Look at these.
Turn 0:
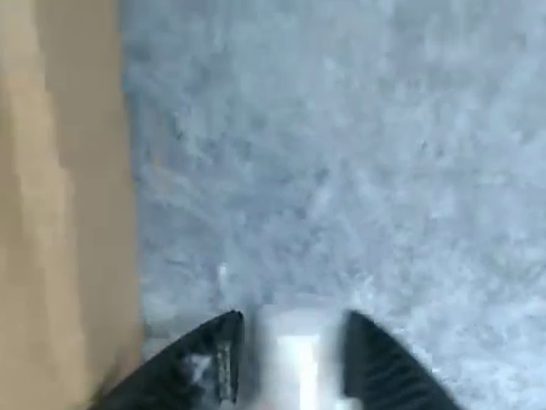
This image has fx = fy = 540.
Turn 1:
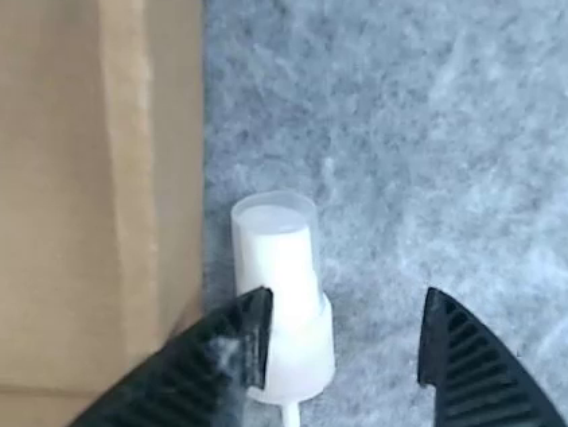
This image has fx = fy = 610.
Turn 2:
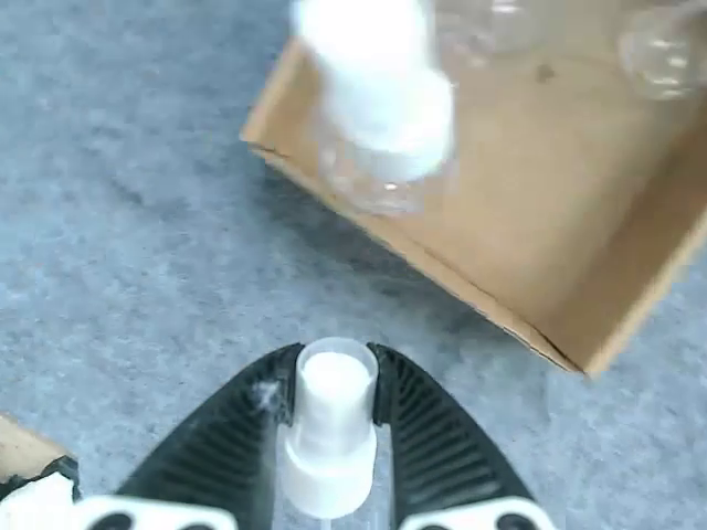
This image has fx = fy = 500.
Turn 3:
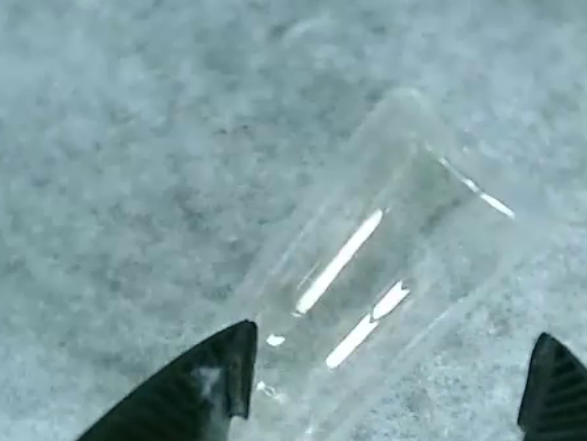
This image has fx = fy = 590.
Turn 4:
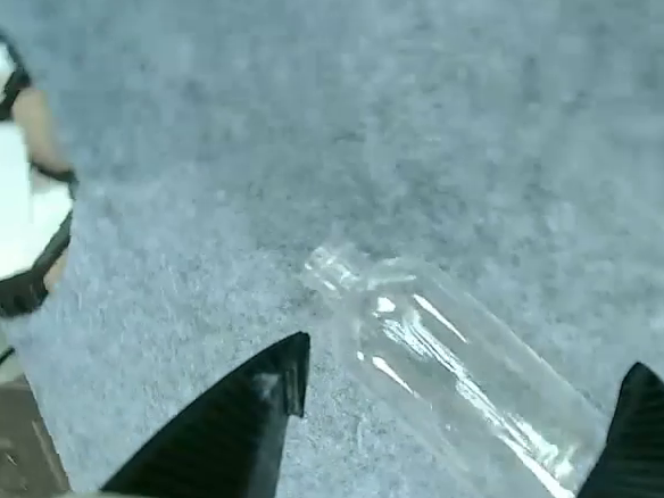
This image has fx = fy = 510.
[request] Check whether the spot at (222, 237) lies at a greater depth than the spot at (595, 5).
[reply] Yes.
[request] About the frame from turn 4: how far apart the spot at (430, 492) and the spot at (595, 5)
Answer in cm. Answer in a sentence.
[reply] The distance of the spot at (430, 492) from the spot at (595, 5) is about 17.1 centimetres.
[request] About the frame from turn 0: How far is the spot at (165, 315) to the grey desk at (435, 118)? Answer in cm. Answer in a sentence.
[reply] The distance from the spot at (165, 315) to the grey desk at (435, 118) is 7.5 centimetres.
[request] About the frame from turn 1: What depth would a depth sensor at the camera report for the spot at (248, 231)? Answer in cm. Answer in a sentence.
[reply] The spot at (248, 231) lies at roughly 12.3 centimetres from the camera.
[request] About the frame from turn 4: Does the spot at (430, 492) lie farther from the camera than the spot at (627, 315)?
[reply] Yes.
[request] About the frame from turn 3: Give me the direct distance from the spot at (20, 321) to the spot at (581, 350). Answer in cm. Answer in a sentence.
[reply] The spot at (20, 321) and the spot at (581, 350) are 15.3 centimetres apart.
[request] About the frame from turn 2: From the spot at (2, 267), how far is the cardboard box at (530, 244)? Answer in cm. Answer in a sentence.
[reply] The 3D distance between the spot at (2, 267) and the cardboard box at (530, 244) comes to 23.4 centimetres.
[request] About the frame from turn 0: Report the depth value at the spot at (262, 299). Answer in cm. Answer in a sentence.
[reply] From the lens, the spot at (262, 299) is about 12.6 centimetres away.
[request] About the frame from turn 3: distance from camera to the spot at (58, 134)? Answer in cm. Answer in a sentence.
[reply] Measured from the camera, the spot at (58, 134) is 14.5 centimetres away.
